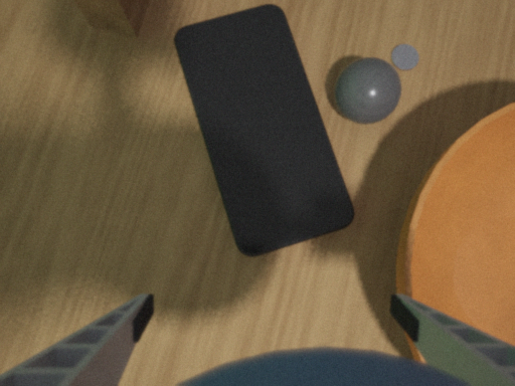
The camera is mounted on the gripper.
Q: Fingertips: closer than 22 cm to the phone?
A: yes
Q: Which way should I jog the tool to line it up with the coin, left or right?
A: right
Q: Give the sideways, vertical and forward/back distances from the fingertips to the ball. Answer in centimeters. Roughly is fine.
A: right 6 cm / up 9 cm / forward 8 cm
Q: What's the lateral misalignment of the point at (375, 38) relative to the jaws, in centimeters? Roughly is fine.
A: right 8 cm
Q: Left/right offset of the point at (4, 352) with respect to the end effector, in centimeters? Roughly is fine.
A: left 15 cm
